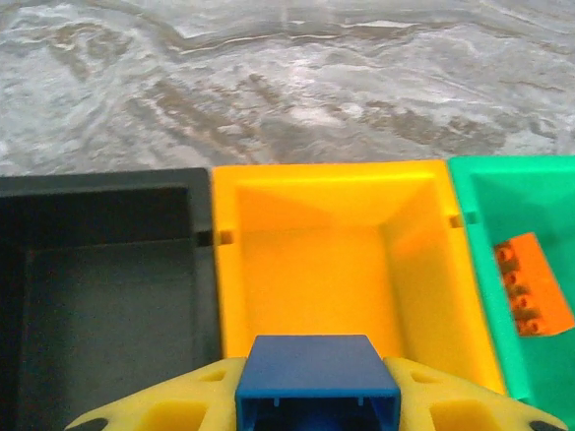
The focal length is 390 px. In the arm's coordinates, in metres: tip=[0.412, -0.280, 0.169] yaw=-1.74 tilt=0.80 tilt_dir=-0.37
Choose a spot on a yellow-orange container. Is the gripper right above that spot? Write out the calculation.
Yellow-orange container: pixel (331, 248)
Spot straight below the gripper: (316, 381)
Error right in the image ≈ 0.038 m
Error up in the image ≈ 0.080 m
Image right, in the arm's axes = (cos(yaw), sin(yaw)) = (cos(-1.74), sin(-1.74)) = (-0.168, -0.986)
Image up, in the arm's axes = (-sin(yaw), cos(yaw)) = (0.986, -0.168)
Move = error right · image right + error up · image up = 0.038 · (-0.168, -0.986) + 0.080 · (0.986, -0.168) = (0.072, -0.051) m
New position = tip + move = (0.412, -0.280) + (0.072, -0.051) = (0.484, -0.331) m
Distance to move = √(0.072² + (-0.051)²) = 0.088 m
Lined up (within 0.02 m)? 0.088 ≥ 0.02, so no
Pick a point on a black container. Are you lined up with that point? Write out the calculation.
Black container: pixel (103, 282)
Spot straight below the gripper: (316, 381)
Error right in the image ≈ -0.099 m
Error up in the image ≈ 0.052 m
Image right, in the arm's axes = (cos(yaw), sin(yaw)) = (cos(-1.74), sin(-1.74)) = (-0.168, -0.986)
Image up, in the arm's axes = (-sin(yaw), cos(yaw)) = (0.986, -0.168)
Move = error right · image right + error up · image up = -0.099 · (-0.168, -0.986) + 0.052 · (0.986, -0.168) = (0.068, 0.089) m
New position = tip + move = (0.412, -0.280) + (0.068, 0.089) = (0.480, -0.191) m
Distance to move = √(0.068² + 0.089²) = 0.112 m
Lined up (within 0.02 m)? 0.112 ≥ 0.02, so no
